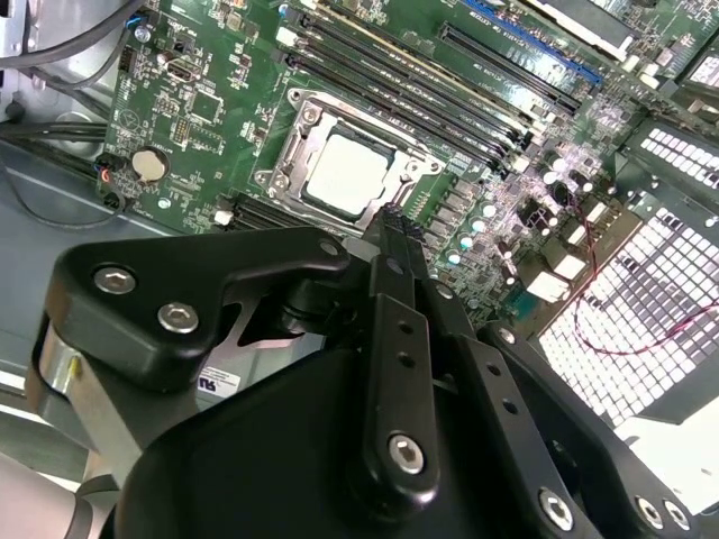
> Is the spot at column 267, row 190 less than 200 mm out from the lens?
No.
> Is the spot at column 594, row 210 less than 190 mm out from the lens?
No.
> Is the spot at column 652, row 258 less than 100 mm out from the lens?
No.
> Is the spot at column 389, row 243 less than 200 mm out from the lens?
Yes.
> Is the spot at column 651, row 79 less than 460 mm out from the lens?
Yes.
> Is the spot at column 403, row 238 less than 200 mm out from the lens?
Yes.
